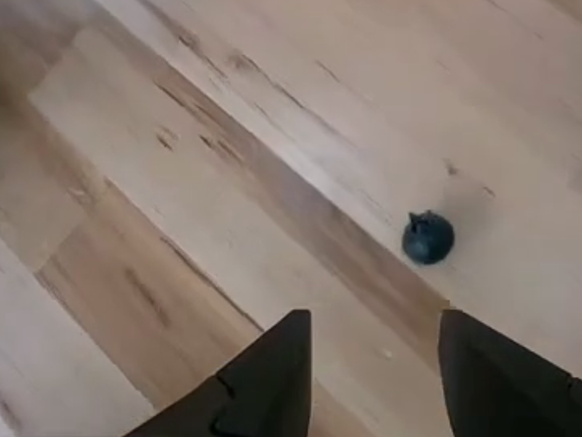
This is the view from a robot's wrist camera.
Prompt: How much distance separates the camera from pixel (97,115)? [inches]
Response: 7.7 inches from the camera.

Prompt: What's the depth to pixel (31,239)? [inches]
Response: Its depth is about 7.7 inches.

Prompt: Depth reading at pixel (255,95)? [inches]
Response: About 7.0 inches from the camera.

Prompt: is pixel (358,105) further away than 3.8 inches from cam
(Y/N)
Response: Y

Prompt: What's the camera's distance to pixel (336,133)? [inches]
Response: I'd say 6.6 inches.

